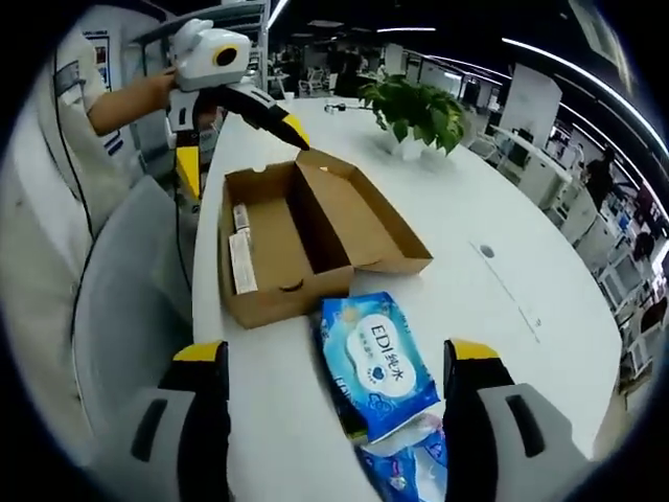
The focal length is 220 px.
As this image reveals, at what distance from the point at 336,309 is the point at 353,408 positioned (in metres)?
0.122

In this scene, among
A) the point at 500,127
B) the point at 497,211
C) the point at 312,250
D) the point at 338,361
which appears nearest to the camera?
the point at 338,361

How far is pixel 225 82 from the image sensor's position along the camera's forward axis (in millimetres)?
169

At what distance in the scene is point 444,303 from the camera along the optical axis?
0.328 metres

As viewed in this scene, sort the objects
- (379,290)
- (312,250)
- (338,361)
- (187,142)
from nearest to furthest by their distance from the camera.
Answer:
(187,142)
(338,361)
(379,290)
(312,250)

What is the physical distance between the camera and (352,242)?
0.991ft

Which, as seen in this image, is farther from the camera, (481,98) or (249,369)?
(481,98)

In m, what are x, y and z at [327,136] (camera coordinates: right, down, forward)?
(-0.031, -0.436, 0.793)

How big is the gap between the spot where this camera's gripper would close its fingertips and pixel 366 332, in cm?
13.5

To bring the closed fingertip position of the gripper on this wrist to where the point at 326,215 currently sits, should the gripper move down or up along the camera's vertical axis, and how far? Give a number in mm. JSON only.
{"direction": "up", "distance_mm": 100}

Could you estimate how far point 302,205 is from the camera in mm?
416

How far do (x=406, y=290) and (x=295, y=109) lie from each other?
1.250m

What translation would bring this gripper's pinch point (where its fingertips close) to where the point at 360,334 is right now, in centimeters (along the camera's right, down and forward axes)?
(1.8, 4.9, 12.0)

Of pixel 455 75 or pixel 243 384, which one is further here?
pixel 455 75

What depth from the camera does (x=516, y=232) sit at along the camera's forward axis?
486 mm

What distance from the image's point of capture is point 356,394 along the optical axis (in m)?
0.194

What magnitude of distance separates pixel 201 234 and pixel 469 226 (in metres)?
0.618

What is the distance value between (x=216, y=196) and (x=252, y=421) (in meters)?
0.492

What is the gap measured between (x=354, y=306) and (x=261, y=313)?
11.8 centimetres

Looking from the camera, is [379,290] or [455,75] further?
[455,75]

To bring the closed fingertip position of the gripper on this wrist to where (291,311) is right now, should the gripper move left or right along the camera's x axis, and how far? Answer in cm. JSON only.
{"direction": "left", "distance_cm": 7.0}

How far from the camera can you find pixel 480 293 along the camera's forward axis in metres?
0.345

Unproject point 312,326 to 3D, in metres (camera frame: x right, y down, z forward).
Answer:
(-0.033, 0.112, 0.294)

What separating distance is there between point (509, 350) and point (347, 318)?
30.4 cm

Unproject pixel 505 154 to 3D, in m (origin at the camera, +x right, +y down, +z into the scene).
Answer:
(3.352, -1.832, 3.103)

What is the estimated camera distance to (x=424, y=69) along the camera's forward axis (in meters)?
4.175

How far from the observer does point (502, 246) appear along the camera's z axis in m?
0.438
